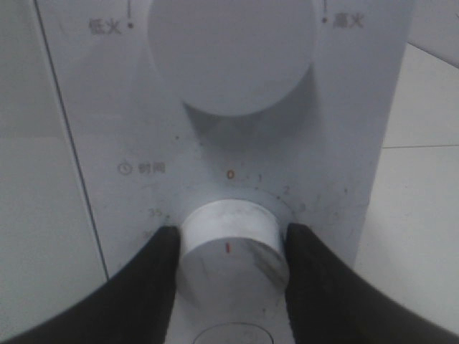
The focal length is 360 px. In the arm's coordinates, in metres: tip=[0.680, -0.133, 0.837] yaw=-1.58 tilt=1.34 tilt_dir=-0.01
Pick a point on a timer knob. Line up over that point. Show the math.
Timer knob: at (229, 251)
Where the gripper would land: (230, 251)
Offset right in the picture ≈ -0.001 m
Offset up in the picture ≈ -0.009 m
Picture right, in the arm's axes = (cos(yaw), sin(yaw)) = (cos(-1.58), sin(-1.58)) = (-0.009, -1.000)
Picture up, in the arm's axes = (-sin(yaw), cos(yaw)) = (1.000, -0.009)
Move = offset right × picture right + offset up × picture up = -0.001 × (-0.009, -1.000) + (-0.009) × (1.000, -0.009) = (-0.009, 0.001) m
Goal = tip + move = (0.680, -0.133) + (-0.009, 0.001) = (0.671, -0.132) m
Length of the move = √((-0.009)² + 0.001²) = 0.009 m
Lined up already (within 0.02 m)? 0.009 < 0.02, so yes
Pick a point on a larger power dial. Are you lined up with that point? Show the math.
Larger power dial: at (233, 50)
Where the gripper would land: (230, 251)
Offset right in the picture ≈ -0.002 m
Offset up in the picture ≈ -0.004 m
Picture right, in the arm's axes = (cos(yaw), sin(yaw)) = (cos(-1.58), sin(-1.58)) = (-0.009, -1.000)
Picture up, in the arm's axes = (-sin(yaw), cos(yaw)) = (1.000, -0.009)
Move = offset right × picture right + offset up × picture up = -0.002 × (-0.009, -1.000) + (-0.004) × (1.000, -0.009) = (-0.004, 0.002) m
Goal = tip + move = (0.680, -0.133) + (-0.004, 0.002) = (0.676, -0.131) m
Length of the move = √((-0.004)² + 0.002²) = 0.004 m
Lined up (within 0.02 m)? 0.004 < 0.02, so yes
